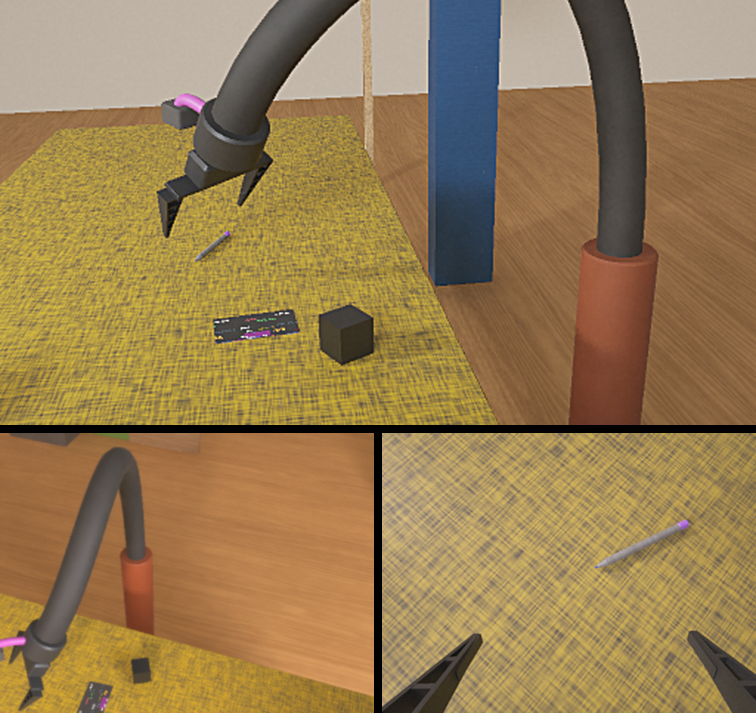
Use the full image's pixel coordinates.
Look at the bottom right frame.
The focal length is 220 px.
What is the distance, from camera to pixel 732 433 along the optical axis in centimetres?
21.4

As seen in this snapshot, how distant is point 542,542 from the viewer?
0.632 ft

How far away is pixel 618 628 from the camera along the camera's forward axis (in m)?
0.180

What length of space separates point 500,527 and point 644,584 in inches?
5.39

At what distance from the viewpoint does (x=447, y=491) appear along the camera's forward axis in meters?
0.200

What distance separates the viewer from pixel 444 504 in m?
0.198

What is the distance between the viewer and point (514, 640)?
7.02 inches

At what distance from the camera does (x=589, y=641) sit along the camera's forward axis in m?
0.178

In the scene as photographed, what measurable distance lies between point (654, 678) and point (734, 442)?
0.798 feet

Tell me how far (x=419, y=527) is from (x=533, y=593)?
11.6 centimetres

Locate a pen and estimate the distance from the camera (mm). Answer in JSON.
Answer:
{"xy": [643, 544], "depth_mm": 186}

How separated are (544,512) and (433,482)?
104 millimetres

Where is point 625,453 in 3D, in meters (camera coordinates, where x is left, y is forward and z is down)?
(-0.055, 0.208, -0.116)

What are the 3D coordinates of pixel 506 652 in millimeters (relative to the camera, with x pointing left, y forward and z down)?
(50, 177, 64)

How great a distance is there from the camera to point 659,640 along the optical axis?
0.586 feet
